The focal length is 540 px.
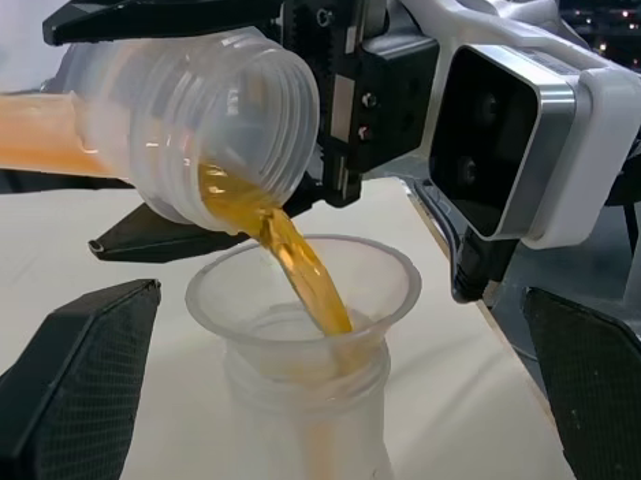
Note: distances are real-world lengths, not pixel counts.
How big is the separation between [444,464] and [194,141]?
20.8 centimetres

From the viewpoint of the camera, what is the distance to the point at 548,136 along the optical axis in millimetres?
119

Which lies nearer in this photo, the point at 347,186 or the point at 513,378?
the point at 347,186

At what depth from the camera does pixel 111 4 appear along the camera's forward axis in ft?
0.319

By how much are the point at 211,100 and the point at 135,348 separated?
5.3cm

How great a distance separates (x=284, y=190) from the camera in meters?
0.133

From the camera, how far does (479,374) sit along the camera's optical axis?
1.056 feet

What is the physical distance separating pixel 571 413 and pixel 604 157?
0.059 meters

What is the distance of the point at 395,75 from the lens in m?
0.127

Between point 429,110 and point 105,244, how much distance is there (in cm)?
8.4

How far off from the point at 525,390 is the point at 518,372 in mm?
16

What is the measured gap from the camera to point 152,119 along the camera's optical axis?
0.363ft

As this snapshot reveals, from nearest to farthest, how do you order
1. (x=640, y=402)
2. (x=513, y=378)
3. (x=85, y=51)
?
(x=640, y=402)
(x=85, y=51)
(x=513, y=378)

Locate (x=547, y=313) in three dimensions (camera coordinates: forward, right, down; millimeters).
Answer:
(95, 40, 13)

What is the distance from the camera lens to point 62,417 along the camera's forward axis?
60 mm

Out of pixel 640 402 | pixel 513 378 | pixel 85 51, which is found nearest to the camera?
pixel 640 402

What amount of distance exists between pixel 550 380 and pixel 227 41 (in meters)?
0.089

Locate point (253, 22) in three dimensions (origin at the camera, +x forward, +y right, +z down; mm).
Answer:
(110, -14, -44)

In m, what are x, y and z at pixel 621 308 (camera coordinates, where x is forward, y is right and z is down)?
(0.079, 0.044, 0.010)

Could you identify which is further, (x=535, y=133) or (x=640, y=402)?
(x=535, y=133)

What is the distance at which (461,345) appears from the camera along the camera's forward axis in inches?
13.66

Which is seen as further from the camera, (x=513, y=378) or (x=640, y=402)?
(x=513, y=378)

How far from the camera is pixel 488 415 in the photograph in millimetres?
290
